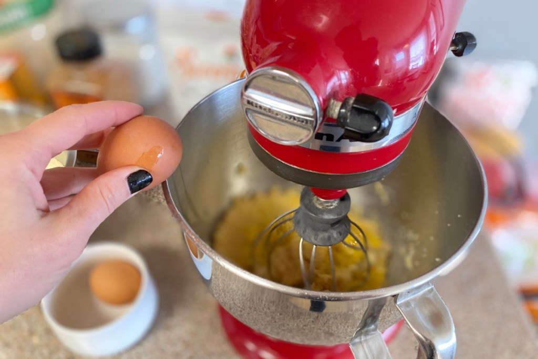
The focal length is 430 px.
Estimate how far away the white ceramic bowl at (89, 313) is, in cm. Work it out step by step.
Opposite edges: (142, 256), (66, 347)
True size ~ 14.6 cm
Size in pixels = sqrt((142 - 66)**2 + (347 - 256)**2) = 119 px
Depth = focal length * true size / size in pixels = 430 * 14.6 / 119 = 52.8 cm
